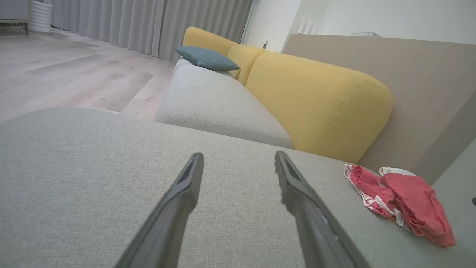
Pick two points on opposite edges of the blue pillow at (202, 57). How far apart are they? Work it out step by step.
Physical span: about 66.0 cm
Opposite edges: (174, 49), (240, 68)
Span in pixels = sqrt((240 - 174)^2 + (68 - 49)^2) = 69 px
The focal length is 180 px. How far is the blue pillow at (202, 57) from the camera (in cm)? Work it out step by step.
Distance from the camera = focal length * physical span / span in pixels = 180 * 66.0 / 69 = 172.2 cm
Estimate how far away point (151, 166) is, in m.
0.289
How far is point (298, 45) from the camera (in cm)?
159.7
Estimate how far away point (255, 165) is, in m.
0.391
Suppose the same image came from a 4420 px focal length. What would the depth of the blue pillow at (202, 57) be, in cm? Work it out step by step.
Distance from the camera = focal length * physical span / span in pixels = 4420 * 66.0 / 69 = 4227.8 cm
